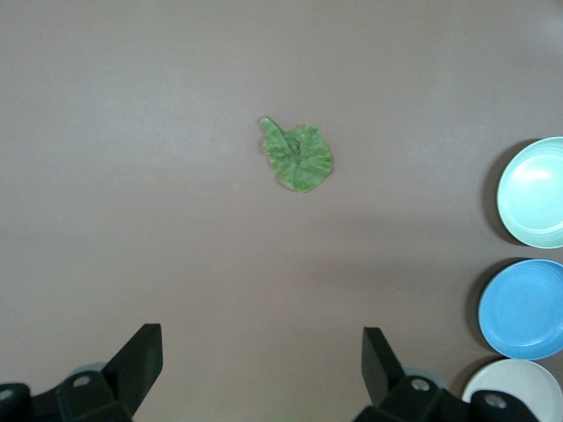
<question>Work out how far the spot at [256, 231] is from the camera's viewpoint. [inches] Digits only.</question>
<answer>24.5</answer>
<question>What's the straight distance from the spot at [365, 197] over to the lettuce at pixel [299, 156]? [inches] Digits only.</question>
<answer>5.5</answer>
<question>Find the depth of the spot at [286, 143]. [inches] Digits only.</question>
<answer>23.4</answer>
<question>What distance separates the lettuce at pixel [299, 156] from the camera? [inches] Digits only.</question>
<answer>23.6</answer>
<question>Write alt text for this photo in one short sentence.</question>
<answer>A crinkled green leaf lies on a plain grayish surface with three round dishes at the right and black gripper fingers at the bottom.</answer>
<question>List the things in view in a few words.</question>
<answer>green leaf, mint dish, blue dish, white dish, black gripper fingers</answer>
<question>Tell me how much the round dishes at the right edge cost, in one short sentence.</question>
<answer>The photo doesn't show what the dishes cost, so I can't tell.</answer>
